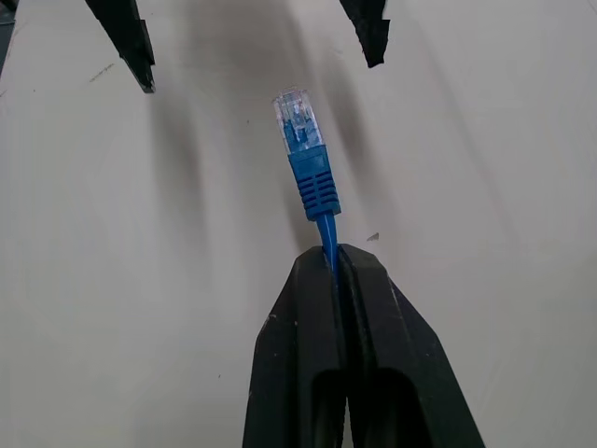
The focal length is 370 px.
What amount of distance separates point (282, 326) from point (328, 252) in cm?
3.2

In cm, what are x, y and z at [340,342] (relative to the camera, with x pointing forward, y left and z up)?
(6.5, -0.8, -2.1)

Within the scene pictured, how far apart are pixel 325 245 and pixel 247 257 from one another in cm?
6.4

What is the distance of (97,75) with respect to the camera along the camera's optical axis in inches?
7.18

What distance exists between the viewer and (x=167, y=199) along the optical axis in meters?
0.16

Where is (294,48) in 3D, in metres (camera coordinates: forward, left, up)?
(0.206, 0.000, 0.099)

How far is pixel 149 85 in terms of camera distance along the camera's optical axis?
132mm

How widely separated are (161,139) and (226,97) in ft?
0.13

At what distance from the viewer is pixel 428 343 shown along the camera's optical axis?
0.06 meters

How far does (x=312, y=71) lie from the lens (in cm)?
20.1

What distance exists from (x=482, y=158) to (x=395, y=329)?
16.2 cm

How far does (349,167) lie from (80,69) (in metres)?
0.14

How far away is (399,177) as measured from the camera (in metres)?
0.18

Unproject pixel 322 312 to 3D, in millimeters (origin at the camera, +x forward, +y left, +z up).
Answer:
(68, -5, -16)

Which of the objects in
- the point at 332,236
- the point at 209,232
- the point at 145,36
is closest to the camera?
the point at 332,236

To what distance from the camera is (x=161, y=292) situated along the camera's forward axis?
144 millimetres

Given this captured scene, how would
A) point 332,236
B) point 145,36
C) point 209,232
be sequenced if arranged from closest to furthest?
point 332,236 → point 145,36 → point 209,232

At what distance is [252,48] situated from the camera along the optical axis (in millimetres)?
202

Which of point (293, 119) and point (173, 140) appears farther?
point (173, 140)

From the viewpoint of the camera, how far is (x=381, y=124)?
19.3 centimetres

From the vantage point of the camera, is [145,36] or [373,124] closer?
[145,36]
